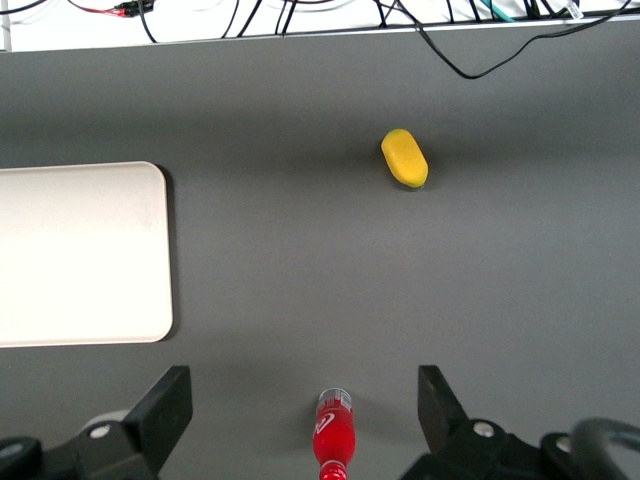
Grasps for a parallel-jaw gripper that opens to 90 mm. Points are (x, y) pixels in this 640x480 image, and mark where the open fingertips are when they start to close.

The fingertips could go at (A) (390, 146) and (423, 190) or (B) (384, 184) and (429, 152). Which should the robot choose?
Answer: B

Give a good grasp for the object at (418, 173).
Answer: [[374, 146], [431, 170]]

